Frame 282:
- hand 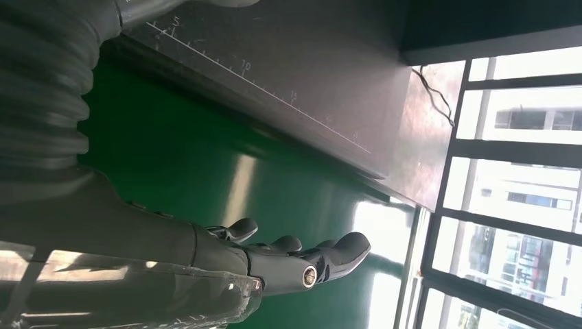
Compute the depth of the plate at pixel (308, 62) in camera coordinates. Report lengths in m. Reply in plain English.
Its depth is about 0.222 meters.

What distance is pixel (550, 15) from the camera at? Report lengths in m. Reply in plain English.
About 0.248 meters.

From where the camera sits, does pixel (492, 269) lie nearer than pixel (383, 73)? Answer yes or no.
no

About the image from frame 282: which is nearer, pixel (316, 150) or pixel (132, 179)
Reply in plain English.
Pixel (132, 179), I think.

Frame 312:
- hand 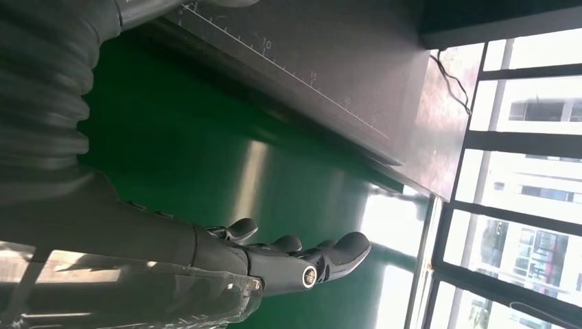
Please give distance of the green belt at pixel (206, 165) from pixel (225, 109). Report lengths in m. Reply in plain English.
roughly 0.046 meters

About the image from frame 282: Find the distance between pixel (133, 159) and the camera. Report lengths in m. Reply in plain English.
The depth is 0.194 meters.

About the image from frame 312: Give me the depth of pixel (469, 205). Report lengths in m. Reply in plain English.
It's 2.381 meters away.

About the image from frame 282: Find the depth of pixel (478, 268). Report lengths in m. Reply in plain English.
2.253 meters from the camera.

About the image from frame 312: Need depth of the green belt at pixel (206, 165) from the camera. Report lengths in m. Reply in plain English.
The depth is 0.226 meters.

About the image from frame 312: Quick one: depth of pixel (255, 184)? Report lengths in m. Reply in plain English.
Its depth is about 0.265 meters.

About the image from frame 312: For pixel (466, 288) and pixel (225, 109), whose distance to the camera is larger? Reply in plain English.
Pixel (466, 288), by depth.

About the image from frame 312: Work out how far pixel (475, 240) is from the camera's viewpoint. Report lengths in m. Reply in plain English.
It's about 2.316 meters away.

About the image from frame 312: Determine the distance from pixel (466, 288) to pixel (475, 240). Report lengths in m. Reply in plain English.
Estimated: 0.377 meters.

